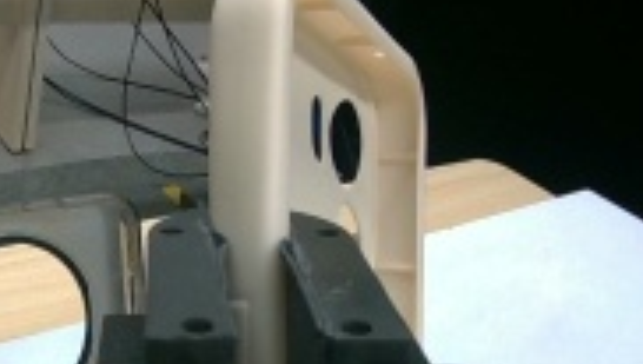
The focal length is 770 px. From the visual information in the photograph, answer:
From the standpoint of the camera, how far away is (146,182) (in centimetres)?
179.0

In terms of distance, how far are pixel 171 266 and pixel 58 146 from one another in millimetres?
1835

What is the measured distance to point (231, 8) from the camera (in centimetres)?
11.6

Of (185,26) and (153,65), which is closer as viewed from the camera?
(185,26)

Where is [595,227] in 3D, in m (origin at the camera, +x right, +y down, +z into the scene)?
(0.211, 0.038, 0.652)

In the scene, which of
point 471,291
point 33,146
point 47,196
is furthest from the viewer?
point 33,146

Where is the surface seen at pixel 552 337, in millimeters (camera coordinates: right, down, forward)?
(139, 96, 500)

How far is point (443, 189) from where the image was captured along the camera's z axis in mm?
683

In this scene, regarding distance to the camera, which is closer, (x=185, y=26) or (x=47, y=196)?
(x=47, y=196)

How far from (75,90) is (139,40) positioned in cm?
32.9

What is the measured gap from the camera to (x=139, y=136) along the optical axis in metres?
1.980

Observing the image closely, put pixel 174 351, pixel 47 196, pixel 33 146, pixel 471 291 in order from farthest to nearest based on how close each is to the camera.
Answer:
1. pixel 33 146
2. pixel 47 196
3. pixel 471 291
4. pixel 174 351

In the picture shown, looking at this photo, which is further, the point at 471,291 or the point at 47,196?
the point at 47,196

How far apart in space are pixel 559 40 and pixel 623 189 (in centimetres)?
24.8

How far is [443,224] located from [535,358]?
0.170 meters

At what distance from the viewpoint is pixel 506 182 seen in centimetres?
73.7

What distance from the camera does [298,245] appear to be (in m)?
0.104

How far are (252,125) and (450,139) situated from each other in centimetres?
135.9

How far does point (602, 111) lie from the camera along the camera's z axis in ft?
4.129

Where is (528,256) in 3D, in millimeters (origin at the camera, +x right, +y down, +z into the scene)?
(143, 54, 578)

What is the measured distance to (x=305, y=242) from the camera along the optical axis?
10.7 centimetres

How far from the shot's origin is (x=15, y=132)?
1.713m

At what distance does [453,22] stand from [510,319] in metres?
0.977
